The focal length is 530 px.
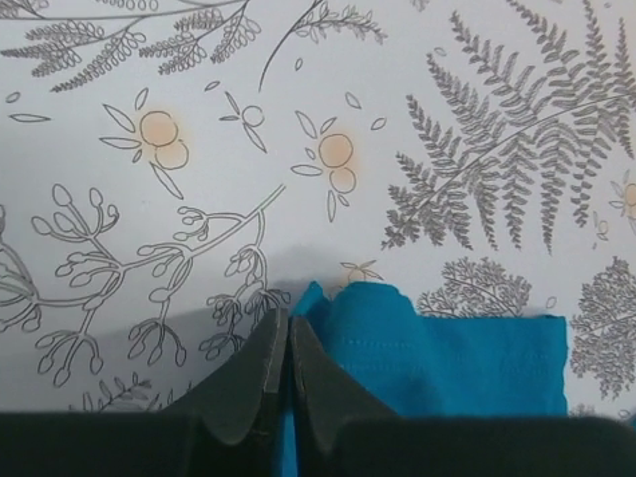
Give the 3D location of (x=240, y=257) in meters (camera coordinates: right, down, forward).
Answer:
(-0.024, 0.006, 0.161)

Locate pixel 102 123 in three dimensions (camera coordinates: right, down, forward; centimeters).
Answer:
(-5.9, -3.1, 14.2)

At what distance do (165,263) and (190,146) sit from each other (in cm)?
3.5

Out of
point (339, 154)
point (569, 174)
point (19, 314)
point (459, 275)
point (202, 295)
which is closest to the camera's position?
point (19, 314)

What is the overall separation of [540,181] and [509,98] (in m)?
0.036

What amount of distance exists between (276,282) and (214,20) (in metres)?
0.081

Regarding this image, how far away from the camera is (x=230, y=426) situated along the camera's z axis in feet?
0.230

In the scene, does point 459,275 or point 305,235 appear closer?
point 305,235

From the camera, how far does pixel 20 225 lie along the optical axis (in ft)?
0.435

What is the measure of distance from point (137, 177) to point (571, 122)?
0.180 m

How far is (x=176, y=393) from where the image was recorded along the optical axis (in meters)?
0.152

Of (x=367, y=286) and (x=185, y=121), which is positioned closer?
(x=185, y=121)

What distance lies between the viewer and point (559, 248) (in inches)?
8.87

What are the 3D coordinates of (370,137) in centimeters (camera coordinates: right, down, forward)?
(1.8, -3.4, 18.2)

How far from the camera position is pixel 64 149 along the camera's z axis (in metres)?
0.137

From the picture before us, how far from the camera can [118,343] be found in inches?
5.67

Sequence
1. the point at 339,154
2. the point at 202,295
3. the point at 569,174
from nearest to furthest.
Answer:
the point at 202,295 < the point at 339,154 < the point at 569,174

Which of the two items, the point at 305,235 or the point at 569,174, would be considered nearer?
the point at 305,235

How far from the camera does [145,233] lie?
5.80 inches

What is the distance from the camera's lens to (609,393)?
24.3 cm

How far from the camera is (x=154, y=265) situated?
149mm

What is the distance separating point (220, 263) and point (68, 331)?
1.82 inches

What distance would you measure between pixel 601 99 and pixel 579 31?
31mm
